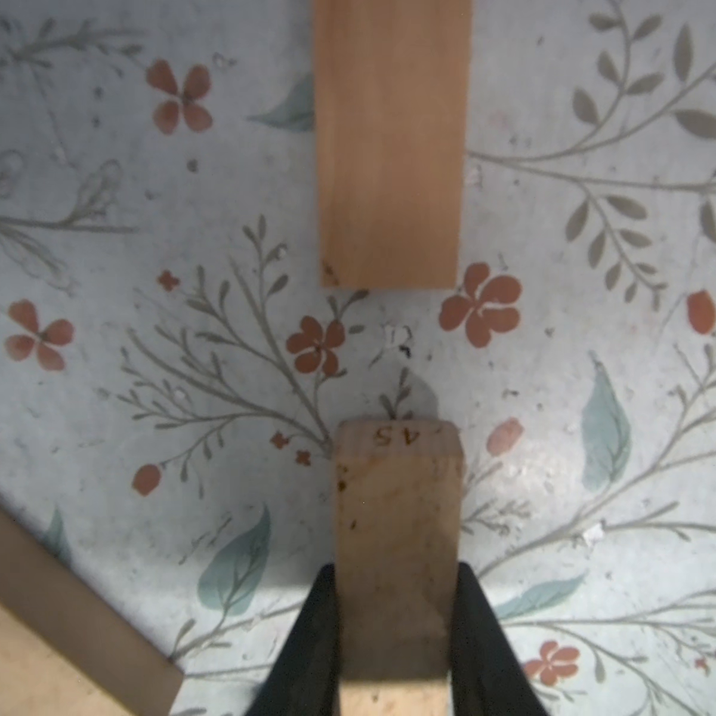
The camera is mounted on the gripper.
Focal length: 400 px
I'm the arm. In my wrist camera, how far is the plain tan block seen at (399, 497) above or below where I'm pointing?
Options: up 3.1 cm | down 3.1 cm
up 3.1 cm
What's the depth of the plain tan block seen at (399, 497) in this frame?
Options: 12.6 cm | 20.7 cm | 4.7 cm | 7.7 cm
7.7 cm
